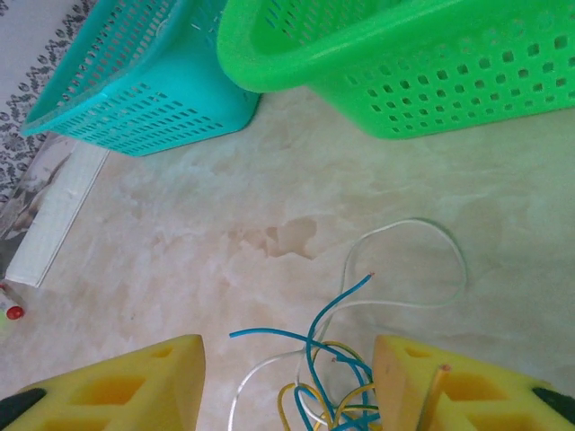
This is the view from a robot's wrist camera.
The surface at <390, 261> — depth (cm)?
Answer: Approximately 17.5 cm.
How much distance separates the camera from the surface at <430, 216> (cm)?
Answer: Approximately 17.3 cm.
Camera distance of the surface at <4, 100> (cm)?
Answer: Approximately 56.2 cm.
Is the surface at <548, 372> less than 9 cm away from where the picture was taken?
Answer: No.
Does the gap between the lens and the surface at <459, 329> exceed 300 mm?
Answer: No.
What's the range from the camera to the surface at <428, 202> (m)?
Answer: Approximately 0.177 m.
